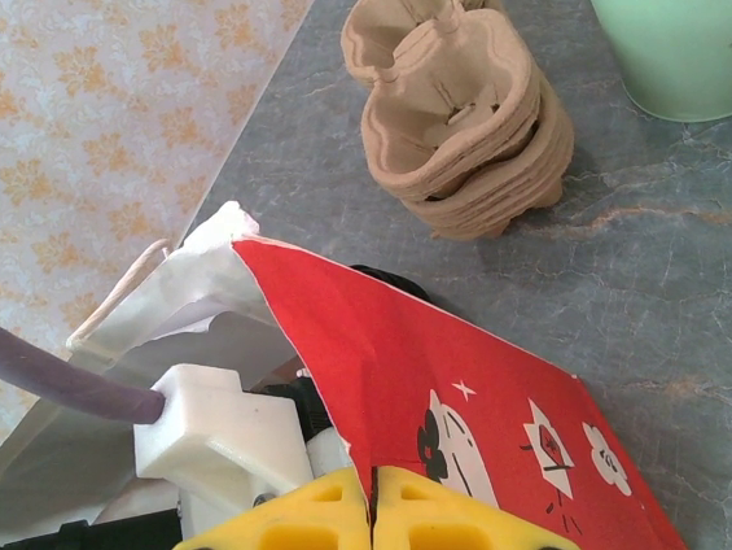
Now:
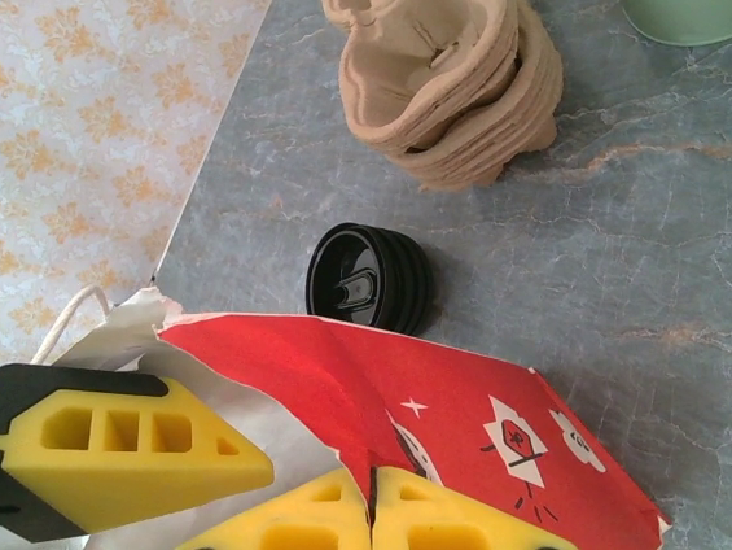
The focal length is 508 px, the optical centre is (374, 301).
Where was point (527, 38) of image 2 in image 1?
[545, 103]
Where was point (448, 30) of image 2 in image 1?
[467, 92]
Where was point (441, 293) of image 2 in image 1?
hidden
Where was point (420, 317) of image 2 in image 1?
hidden
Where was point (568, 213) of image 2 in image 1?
[572, 267]
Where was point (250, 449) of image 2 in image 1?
moved
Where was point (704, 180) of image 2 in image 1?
[702, 243]
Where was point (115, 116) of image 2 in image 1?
[119, 151]
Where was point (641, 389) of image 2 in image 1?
[646, 440]
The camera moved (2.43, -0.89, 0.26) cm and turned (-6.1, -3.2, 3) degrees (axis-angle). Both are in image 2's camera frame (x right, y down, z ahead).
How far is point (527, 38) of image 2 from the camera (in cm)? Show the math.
In image 1: (545, 103)
Lens distortion: small
Without the rotation = (545, 103) rotated by (6.1, 3.2, -3) degrees = (574, 22)
Disparity in x = 574 − 527 = 47 px
Pixels from centre = 574 − 374 = 200 px
Depth = (focal length × move right − pixels from centre × move ahead) / disparity = (508 × 2.43 − 200 × 0.26) / 47 = (1234.44 − 52) / 47 = 1182.44 / 47 = 25.2 cm
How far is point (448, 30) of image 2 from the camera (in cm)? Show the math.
In image 1: (467, 92)
Lens distortion: small
Without the rotation = (467, 92) rotated by (6.1, 3.2, -3) degrees = (489, 17)
Disparity in x = 489 − 448 = 41 px
Pixels from centre = 489 − 374 = 115 px
Depth = (focal length × move right − pixels from centre × move ahead) / disparity = (508 × 2.43 − 115 × 0.26) / 41 = (1234.44 − 29.9) / 41 = 1204.54 / 41 = 29.4 cm
